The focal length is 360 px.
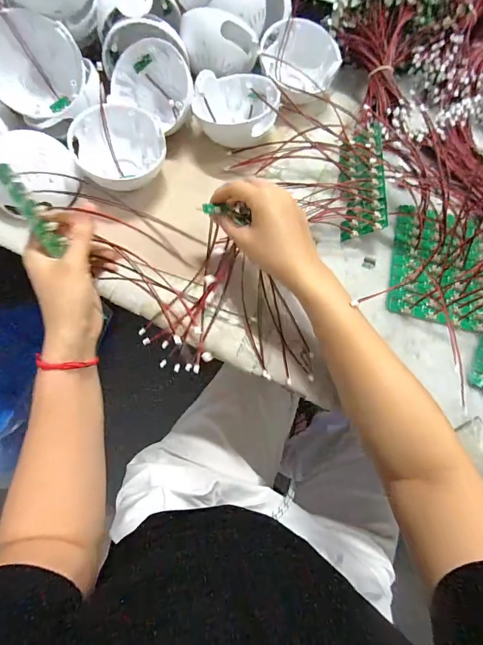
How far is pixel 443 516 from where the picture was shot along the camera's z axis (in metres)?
0.31

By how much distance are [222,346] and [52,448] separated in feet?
0.65

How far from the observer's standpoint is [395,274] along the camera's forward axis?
0.47m

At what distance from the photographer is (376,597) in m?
0.52

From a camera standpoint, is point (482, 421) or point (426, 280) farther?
point (426, 280)

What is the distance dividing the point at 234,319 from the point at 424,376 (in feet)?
0.79

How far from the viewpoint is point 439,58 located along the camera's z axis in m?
0.53

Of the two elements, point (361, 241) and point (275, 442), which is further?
point (275, 442)

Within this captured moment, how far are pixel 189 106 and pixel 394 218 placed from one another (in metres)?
0.31

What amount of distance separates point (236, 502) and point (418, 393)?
12.48 inches

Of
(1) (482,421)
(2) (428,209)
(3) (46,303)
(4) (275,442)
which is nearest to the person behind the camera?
(3) (46,303)

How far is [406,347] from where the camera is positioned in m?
0.44

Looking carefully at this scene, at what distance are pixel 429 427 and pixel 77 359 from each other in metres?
0.34

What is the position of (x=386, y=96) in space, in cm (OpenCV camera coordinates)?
(20.9, -32.7, 51.8)

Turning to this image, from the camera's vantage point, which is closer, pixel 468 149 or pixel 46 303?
pixel 46 303

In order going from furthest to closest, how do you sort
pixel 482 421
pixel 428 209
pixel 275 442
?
pixel 275 442 > pixel 428 209 > pixel 482 421

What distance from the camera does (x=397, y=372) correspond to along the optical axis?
354mm

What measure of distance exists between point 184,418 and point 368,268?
38.5 cm

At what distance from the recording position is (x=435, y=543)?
0.31 metres

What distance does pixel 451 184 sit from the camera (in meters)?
0.47

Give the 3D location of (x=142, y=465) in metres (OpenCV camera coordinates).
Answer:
(-0.159, 0.229, 0.576)

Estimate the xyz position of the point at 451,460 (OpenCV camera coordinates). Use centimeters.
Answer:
(19.0, 12.5, 32.4)

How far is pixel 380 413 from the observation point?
352 mm
